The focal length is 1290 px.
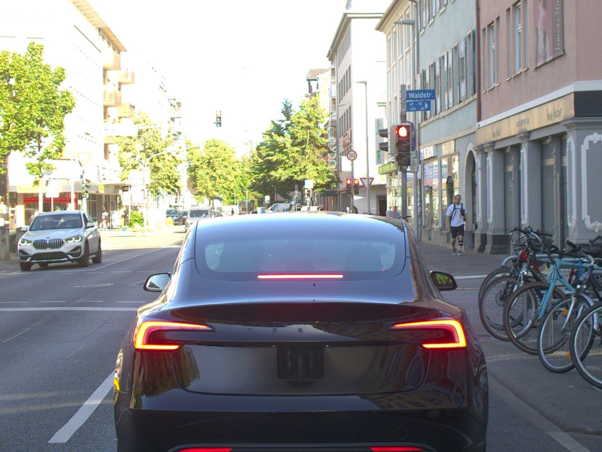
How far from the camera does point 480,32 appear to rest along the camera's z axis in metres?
41.8

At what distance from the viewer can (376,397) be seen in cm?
575

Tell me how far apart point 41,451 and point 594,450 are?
340 centimetres

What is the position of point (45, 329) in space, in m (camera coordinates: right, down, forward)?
(-3.16, 1.26, 15.95)

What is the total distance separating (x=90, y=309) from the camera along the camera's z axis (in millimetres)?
18760

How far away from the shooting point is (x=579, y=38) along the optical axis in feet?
92.3

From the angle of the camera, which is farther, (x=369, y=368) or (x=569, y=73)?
(x=569, y=73)

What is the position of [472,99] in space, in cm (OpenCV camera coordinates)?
(572, -421, 4312)

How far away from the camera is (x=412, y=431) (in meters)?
5.68

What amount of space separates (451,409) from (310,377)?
0.63 meters

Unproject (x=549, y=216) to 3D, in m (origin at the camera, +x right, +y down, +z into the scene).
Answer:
(6.24, -0.24, 32.31)

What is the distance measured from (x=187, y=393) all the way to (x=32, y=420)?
12.2 ft

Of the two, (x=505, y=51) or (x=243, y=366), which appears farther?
(x=505, y=51)

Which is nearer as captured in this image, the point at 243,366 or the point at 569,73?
the point at 243,366

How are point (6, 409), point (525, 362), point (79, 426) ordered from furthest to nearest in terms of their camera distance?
1. point (525, 362)
2. point (6, 409)
3. point (79, 426)

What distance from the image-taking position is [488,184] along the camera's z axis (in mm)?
39297

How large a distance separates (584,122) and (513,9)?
9402mm

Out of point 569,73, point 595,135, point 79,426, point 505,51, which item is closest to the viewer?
point 79,426

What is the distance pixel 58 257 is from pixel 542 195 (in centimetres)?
1286

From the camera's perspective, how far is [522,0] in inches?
1357

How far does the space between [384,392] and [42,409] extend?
184 inches

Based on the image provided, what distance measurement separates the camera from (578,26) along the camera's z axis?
28.2 metres

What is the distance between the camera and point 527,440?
27.4 ft
